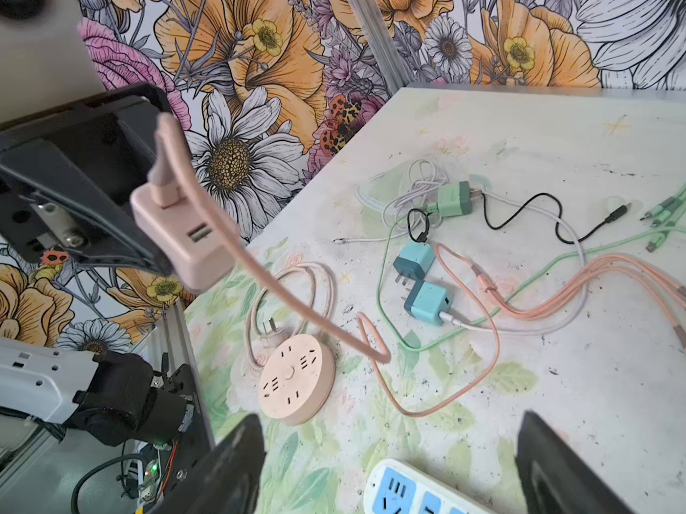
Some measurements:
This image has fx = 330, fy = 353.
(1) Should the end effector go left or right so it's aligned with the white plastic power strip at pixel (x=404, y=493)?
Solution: Right, no doubt.
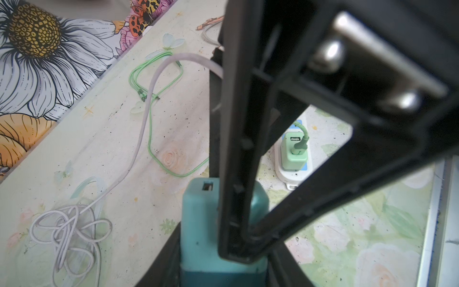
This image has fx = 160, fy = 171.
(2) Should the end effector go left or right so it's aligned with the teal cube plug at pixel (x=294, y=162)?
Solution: Right, no doubt.
